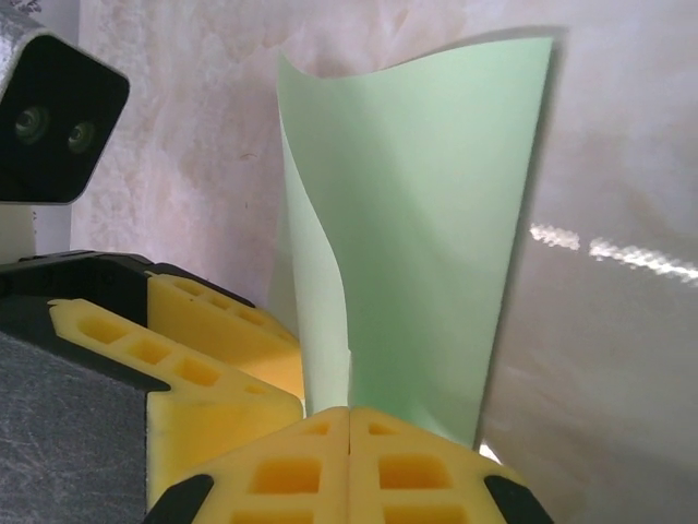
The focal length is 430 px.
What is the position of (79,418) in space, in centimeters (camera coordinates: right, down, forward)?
(-5.1, 2.9, 8.1)

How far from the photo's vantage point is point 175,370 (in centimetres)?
9.5

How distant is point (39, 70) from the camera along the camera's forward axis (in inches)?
3.49

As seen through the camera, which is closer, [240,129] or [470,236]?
[470,236]

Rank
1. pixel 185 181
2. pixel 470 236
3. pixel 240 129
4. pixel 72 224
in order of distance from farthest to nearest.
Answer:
1. pixel 72 224
2. pixel 185 181
3. pixel 240 129
4. pixel 470 236

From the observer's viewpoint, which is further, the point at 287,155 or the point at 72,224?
the point at 72,224

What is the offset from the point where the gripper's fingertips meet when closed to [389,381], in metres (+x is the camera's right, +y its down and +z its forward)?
(0.010, -0.006, 0.018)

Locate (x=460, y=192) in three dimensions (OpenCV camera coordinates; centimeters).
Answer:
(2.6, -1.7, 9.9)

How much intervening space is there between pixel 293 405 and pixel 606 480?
67 mm

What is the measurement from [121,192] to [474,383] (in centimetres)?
33.4

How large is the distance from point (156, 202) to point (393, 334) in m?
0.22

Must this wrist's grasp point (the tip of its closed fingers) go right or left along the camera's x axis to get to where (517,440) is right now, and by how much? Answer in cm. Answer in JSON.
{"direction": "right", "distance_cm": 3.4}

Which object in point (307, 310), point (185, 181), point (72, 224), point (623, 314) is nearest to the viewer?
point (623, 314)

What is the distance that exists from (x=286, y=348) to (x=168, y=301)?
0.04 meters

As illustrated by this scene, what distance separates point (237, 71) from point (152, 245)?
0.14 meters

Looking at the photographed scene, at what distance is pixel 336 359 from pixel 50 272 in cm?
8.9

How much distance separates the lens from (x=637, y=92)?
0.07m

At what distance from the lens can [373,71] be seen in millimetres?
120

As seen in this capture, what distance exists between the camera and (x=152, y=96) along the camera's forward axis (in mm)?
278

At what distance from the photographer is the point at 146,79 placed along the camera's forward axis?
11.29 inches

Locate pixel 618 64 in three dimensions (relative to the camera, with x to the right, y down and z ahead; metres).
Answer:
(0.047, -0.035, 0.074)

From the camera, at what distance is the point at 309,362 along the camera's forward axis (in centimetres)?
13.4

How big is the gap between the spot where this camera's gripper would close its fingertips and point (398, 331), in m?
0.03

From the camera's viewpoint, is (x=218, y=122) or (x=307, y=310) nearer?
(x=307, y=310)

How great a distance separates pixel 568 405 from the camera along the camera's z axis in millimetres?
81

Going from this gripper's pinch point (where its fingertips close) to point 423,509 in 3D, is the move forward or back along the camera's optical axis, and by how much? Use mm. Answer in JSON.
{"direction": "back", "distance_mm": 37}

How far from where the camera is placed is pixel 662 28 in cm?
7.0
